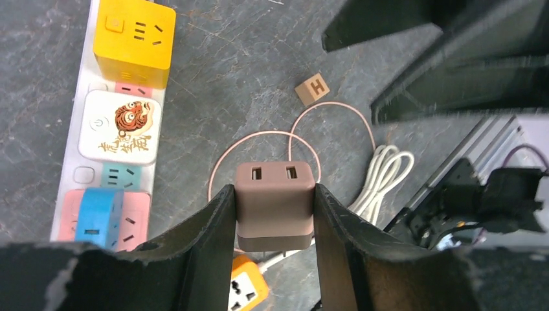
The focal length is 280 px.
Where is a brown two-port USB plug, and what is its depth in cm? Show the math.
Position in the image: (274, 206)
Endpoints: (275, 161), (275, 251)
Span in pixels = 251 - 161 = 90 px
Physical span: about 4.7 cm
Distance from the camera = focal length * physical span / span in pixels = 280 * 4.7 / 90 = 14.6 cm
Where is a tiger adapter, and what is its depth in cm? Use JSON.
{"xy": [120, 126], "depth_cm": 22.4}
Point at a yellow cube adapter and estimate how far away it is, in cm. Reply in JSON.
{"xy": [134, 42], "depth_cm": 23.5}
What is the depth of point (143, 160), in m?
0.23
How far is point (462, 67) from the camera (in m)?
0.11
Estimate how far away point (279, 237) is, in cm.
14.5
